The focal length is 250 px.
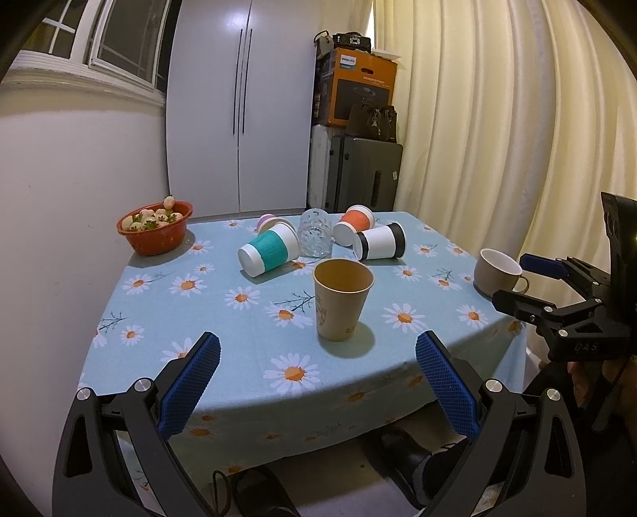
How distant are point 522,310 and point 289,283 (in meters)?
0.33

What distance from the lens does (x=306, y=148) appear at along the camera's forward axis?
1599 millimetres

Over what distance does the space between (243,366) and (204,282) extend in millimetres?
185

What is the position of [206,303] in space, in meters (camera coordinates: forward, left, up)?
(0.338, 0.169, -0.055)

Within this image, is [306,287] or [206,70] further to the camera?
[206,70]

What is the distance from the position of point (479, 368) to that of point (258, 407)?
459 mm

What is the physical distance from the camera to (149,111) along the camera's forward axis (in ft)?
2.99

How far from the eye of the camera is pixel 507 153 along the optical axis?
2.290 ft

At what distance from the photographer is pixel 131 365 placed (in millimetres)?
219

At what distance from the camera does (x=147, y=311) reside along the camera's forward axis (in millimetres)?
302

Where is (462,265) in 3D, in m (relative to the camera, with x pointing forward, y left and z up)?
(0.498, -0.329, 0.001)

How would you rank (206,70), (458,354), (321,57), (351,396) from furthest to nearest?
(321,57)
(206,70)
(458,354)
(351,396)

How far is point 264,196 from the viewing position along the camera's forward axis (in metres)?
1.69

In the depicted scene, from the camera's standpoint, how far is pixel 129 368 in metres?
0.21

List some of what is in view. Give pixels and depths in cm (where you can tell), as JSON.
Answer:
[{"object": "daisy tablecloth", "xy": [223, 317], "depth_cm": 31.8}, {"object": "tan paper cup", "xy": [342, 297], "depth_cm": 25.5}, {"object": "beige mug", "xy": [498, 273], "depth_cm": 35.8}, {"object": "teal-banded cup", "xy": [268, 253], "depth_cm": 39.0}, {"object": "orange cup", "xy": [353, 224], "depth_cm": 50.8}, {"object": "clear glass", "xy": [314, 235]}]

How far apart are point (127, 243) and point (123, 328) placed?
0.84 metres

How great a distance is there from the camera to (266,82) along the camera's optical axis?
1255 mm

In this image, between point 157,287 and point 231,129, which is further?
point 231,129
